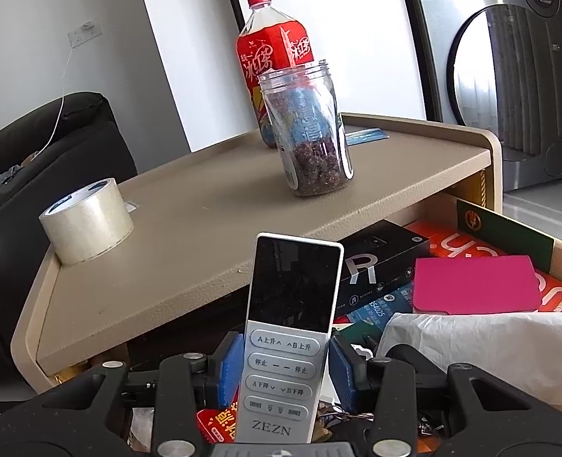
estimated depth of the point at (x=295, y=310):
0.150 m
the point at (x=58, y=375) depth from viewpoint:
0.214 m
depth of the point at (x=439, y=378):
0.093 m
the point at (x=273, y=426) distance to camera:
0.144 m
